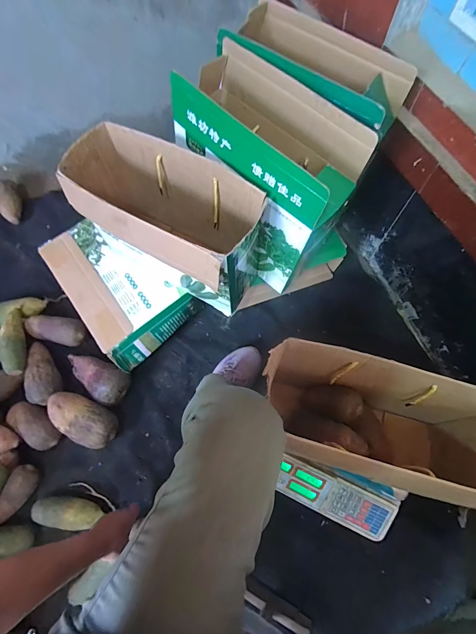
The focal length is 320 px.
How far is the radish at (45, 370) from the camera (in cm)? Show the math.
Opposite edges: (39, 342), (39, 405)
Physical size ≈ 15.1 cm
Size in the image = 405 - 342 = 63 px
Depth = focal length · physical size / size in the image = 320 · 15.1 / 63 = 76.7 cm
